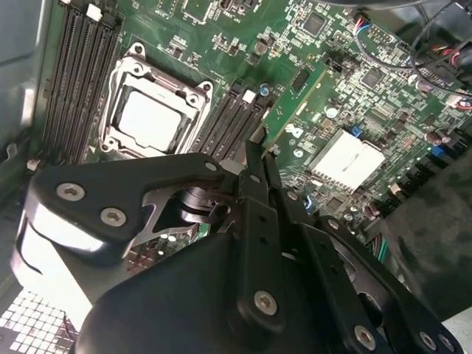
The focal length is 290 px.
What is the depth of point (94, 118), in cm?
24.5
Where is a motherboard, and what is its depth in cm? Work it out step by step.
Pixel: (205, 77)
Opposite edges: (46, 54), (454, 137)
Apparent size = sqrt((454 - 46)**2 + (137 - 54)**2) = 416 px
Actual size ~ 32.1 cm
Distance from the camera = focal length * actual size / apparent size = 290 * 32.1 / 416 = 22.4 cm
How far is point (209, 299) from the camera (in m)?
0.068
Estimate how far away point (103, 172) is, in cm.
8.6
